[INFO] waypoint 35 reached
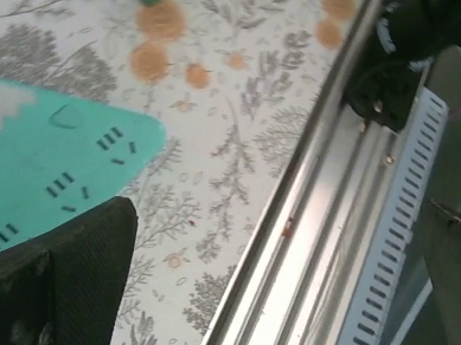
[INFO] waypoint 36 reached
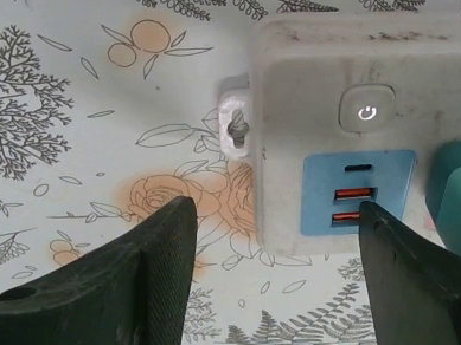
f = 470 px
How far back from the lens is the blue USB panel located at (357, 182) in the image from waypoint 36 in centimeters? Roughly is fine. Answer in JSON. {"estimate_cm": 14}
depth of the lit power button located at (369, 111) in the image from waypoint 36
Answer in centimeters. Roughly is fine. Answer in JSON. {"estimate_cm": 12}
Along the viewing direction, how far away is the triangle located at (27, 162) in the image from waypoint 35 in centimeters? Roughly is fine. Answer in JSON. {"estimate_cm": 28}
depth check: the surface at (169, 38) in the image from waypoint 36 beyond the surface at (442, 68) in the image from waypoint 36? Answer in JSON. {"estimate": true}
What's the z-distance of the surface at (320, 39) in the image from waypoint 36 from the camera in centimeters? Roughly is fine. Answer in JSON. {"estimate_cm": 12}
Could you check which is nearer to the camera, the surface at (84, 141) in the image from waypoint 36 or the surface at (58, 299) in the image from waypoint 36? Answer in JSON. {"estimate": "surface at (58, 299) in the image from waypoint 36"}
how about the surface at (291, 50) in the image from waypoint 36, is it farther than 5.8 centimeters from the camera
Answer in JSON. {"estimate": true}
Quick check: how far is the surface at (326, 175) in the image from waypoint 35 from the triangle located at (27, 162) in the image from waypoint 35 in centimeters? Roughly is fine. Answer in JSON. {"estimate_cm": 23}
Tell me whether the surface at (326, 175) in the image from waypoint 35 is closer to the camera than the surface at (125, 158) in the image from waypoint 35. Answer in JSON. {"estimate": false}
